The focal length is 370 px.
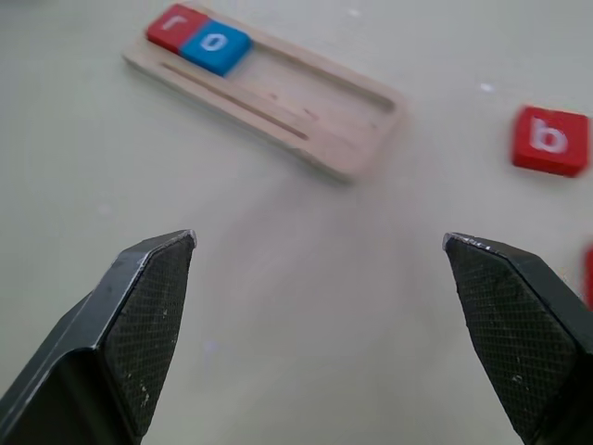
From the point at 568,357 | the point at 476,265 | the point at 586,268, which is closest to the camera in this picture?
the point at 568,357

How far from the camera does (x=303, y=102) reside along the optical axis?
194 mm

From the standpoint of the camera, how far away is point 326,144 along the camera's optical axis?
0.180 meters

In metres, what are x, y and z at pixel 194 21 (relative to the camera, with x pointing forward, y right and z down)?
(0.226, -0.061, -0.125)

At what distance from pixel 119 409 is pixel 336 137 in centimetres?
14.9

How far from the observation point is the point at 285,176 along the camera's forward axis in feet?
0.577

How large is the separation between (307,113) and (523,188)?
0.350 feet

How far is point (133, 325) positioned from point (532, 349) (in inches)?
2.82

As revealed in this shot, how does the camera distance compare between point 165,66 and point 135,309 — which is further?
point 165,66

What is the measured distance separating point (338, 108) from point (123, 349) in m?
0.159

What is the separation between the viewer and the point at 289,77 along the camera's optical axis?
0.667 ft

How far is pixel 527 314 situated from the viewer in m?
0.066

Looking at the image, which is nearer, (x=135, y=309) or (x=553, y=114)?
(x=135, y=309)

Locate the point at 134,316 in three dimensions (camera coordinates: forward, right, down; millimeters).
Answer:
(65, -28, 17)

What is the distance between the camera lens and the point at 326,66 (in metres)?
0.199

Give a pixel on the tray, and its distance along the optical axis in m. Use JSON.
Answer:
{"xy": [296, 111], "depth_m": 0.192}

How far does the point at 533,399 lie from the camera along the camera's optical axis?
6.5 centimetres

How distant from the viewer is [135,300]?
0.066m
